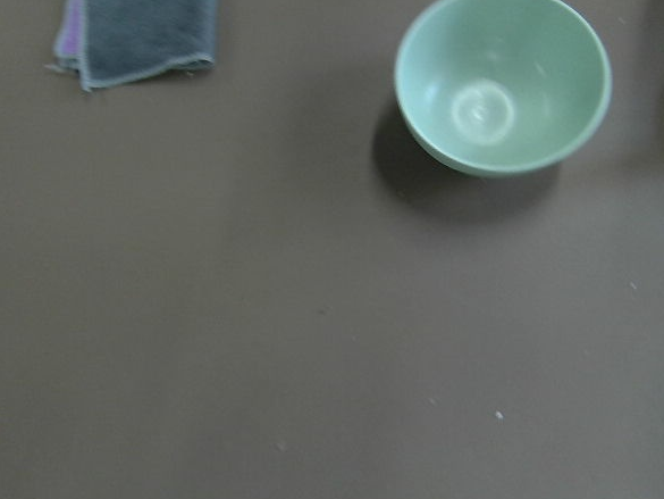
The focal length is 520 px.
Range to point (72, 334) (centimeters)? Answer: approx. 37.4 centimeters
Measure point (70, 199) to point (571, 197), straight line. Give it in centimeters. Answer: approx. 36.6 centimeters
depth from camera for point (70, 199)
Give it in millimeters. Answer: approx. 394 millimeters
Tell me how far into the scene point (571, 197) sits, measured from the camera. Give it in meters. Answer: approx. 0.368 meters
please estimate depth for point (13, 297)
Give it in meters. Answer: approx. 0.383 meters
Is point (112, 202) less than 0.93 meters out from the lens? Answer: yes
